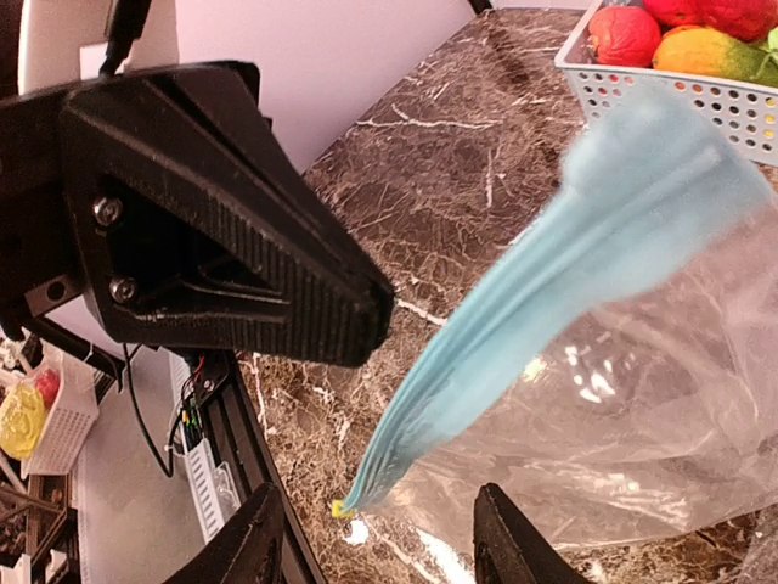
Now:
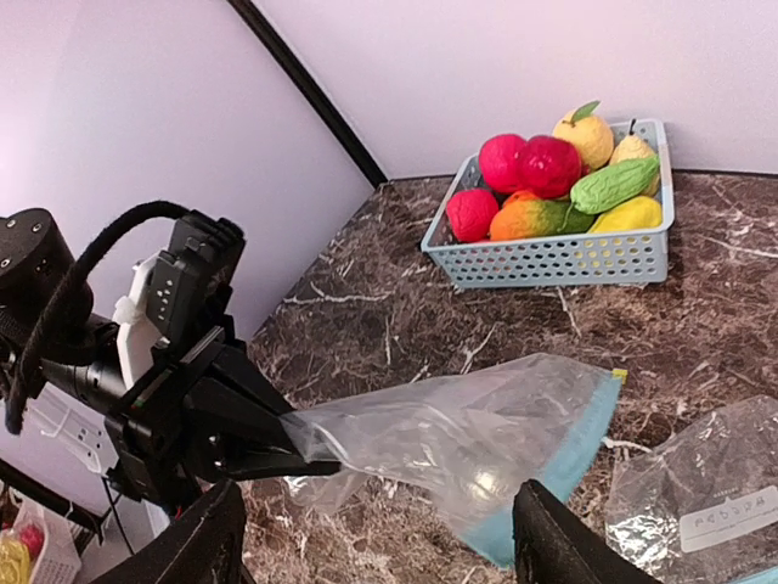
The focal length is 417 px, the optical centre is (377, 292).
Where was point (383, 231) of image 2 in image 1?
[488, 56]
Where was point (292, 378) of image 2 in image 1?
[357, 212]
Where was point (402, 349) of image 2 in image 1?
[509, 191]
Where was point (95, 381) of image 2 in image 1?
moved
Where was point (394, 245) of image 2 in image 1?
[502, 70]
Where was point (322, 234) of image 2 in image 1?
[410, 54]
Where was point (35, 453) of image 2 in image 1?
hidden
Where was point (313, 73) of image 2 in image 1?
out of view
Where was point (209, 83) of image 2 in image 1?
out of view
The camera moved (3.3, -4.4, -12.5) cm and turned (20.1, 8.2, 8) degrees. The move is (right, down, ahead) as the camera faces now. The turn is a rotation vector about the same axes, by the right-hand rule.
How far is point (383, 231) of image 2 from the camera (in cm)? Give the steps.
Same point in image 1: (488, 56)
Lens distortion: too large to triangulate
Depth ≈ 77.0 cm
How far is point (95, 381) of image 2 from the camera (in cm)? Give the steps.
Same point in image 1: it moved, so can't triangulate
Depth ≈ 18.6 cm
